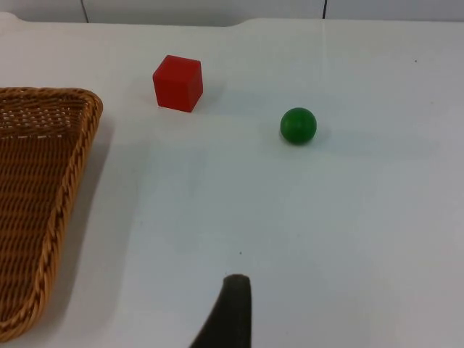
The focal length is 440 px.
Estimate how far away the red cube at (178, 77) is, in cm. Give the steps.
Actual size ≈ 6.5 cm
Endpoints: (173, 108), (182, 58)
Size in the image = √((182 − 173)² + (108 − 58)²) = 51 px
Distance = focal length × actual size / size in the image = 440 × 6.5 / 51 = 56.1 cm
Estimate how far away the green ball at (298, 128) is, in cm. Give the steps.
Actual size ≈ 4.3 cm
Endpoints: (298, 107), (298, 144)
Size in the image = 144 − 107 = 37 px
Distance = focal length × actual size / size in the image = 440 × 4.3 / 37 = 51.1 cm
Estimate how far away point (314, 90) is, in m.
0.61
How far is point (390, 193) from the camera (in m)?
0.48
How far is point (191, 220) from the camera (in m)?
0.47
